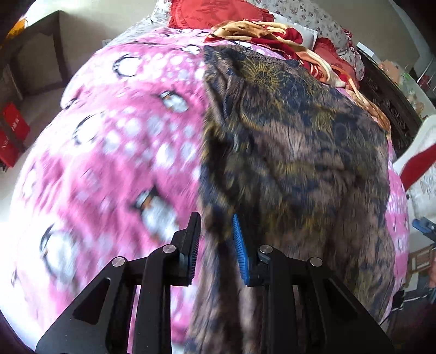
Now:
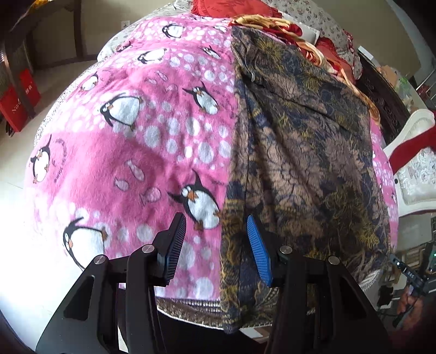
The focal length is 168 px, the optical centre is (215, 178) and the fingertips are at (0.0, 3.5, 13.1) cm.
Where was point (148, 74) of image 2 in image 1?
[77, 178]
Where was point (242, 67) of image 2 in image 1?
[219, 126]
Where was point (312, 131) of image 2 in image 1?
[321, 209]
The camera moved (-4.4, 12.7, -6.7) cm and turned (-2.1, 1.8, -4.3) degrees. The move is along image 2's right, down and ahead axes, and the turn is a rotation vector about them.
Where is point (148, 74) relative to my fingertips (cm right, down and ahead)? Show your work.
In image 1: (77, 178)
Lens distortion: too large to triangulate
Depth by eye ≈ 18.3 cm
Right of the camera ≈ -9.0 cm
Down from the camera ≈ -14.1 cm
From the fingertips = (right, down, depth) − fingertips = (-9.0, -14.1, 18.3) − (0.0, 3.5, 13.1) = (-9.0, -17.6, 5.2) cm
Between the fingers? no
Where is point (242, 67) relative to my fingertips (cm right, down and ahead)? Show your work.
In image 1: (219, 126)
Lens distortion: too large to triangulate
Depth by eye ≈ 24.3 cm
Right of the camera ≈ 4.8 cm
Down from the camera ≈ -19.2 cm
From the fingertips = (right, down, depth) − fingertips = (4.8, -19.2, 24.3) − (0.0, 3.5, 13.1) = (4.8, -22.7, 11.2) cm
Between the fingers? no
